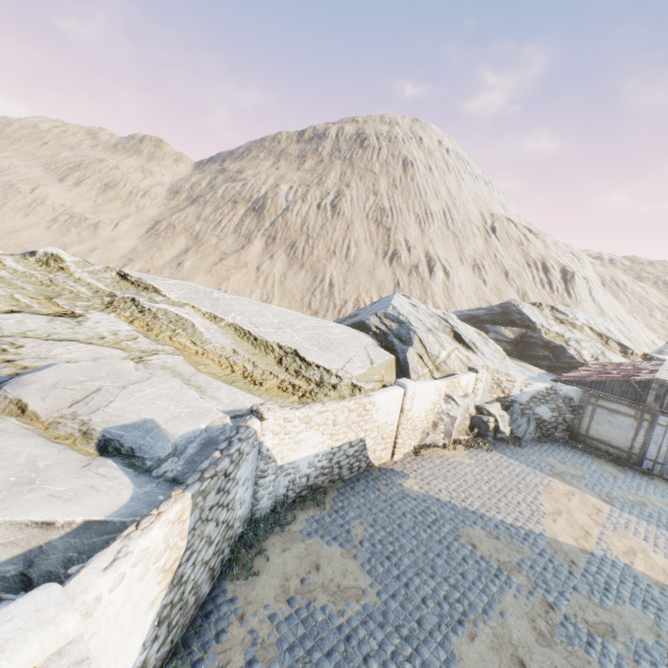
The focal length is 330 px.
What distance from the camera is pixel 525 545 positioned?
32.5 ft

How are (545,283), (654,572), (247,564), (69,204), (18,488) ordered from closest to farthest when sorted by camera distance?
1. (18,488)
2. (247,564)
3. (654,572)
4. (545,283)
5. (69,204)

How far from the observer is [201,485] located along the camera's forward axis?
605 centimetres

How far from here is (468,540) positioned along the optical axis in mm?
9758

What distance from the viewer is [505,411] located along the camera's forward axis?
58.4 ft

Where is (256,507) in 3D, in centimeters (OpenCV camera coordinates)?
(-211, 472, 907)

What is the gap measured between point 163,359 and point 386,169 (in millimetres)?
67942

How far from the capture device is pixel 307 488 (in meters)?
10.5

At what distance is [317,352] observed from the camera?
15.1 meters

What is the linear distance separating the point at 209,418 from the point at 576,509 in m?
13.2

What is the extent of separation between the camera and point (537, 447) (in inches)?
663

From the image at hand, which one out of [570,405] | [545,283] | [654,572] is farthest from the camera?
[545,283]

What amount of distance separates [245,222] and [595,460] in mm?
55090

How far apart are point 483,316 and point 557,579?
26.6m

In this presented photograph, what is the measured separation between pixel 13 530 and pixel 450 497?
11.4m

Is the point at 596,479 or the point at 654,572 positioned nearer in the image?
the point at 654,572

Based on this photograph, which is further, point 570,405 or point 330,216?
point 330,216

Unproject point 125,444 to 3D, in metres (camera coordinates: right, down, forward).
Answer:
(-4.27, 2.26, 6.85)

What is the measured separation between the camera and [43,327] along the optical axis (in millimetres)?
9867

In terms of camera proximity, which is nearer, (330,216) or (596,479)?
(596,479)

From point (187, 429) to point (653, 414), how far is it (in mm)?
20020

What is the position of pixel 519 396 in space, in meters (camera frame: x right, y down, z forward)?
(9.89, 3.31, 17.83)

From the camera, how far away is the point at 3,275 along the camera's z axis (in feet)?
37.3
